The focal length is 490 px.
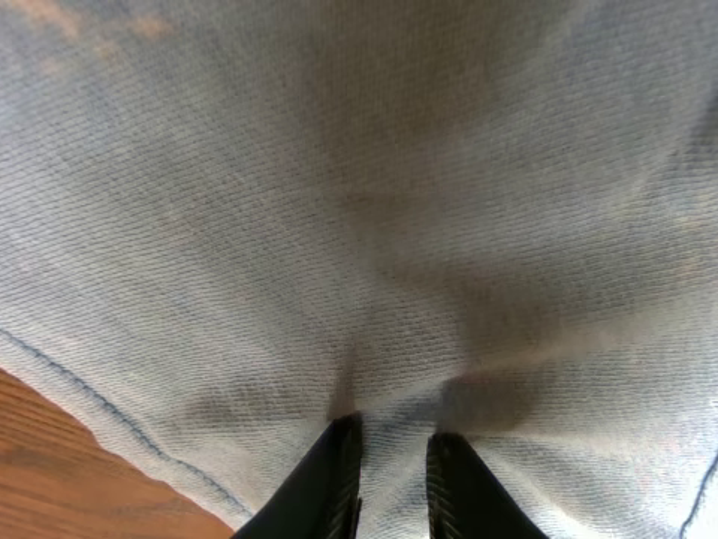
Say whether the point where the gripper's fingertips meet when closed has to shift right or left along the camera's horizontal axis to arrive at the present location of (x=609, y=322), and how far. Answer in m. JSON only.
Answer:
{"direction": "right", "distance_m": 0.034}

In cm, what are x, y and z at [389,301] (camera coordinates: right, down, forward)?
(0.5, 0.5, 8.0)

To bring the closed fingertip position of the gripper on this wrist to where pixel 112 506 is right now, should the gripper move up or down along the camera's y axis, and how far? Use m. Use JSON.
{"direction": "down", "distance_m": 0.027}

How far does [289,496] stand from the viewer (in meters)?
0.06

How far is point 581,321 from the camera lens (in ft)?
0.25

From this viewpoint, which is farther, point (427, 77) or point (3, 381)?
point (3, 381)

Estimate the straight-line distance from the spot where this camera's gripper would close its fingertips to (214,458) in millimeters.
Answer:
40

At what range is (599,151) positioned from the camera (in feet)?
0.20

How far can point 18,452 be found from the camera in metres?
0.12

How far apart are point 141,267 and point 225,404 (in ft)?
0.10

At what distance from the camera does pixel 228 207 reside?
75mm

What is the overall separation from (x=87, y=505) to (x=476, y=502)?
0.377ft

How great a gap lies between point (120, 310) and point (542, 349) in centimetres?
7.3

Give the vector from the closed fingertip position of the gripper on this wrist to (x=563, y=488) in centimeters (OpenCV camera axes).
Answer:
(3.6, 1.2, 0.3)

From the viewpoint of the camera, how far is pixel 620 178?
64mm

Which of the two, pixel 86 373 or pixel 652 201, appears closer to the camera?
pixel 652 201

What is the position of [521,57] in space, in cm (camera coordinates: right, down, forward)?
(2.0, -2.6, 5.7)

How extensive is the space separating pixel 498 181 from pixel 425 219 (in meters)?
0.01

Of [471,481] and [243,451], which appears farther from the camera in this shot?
[243,451]

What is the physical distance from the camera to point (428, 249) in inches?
2.92

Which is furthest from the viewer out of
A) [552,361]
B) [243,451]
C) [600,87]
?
[243,451]

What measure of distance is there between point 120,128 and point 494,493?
2.84 inches

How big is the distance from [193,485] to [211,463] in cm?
1.2

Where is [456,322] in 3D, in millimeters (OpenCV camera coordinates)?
(16, 9, 80)

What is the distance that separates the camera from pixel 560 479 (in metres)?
0.10

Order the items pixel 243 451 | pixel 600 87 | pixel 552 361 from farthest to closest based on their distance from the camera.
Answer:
pixel 243 451, pixel 552 361, pixel 600 87

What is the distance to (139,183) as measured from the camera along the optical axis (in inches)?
2.96
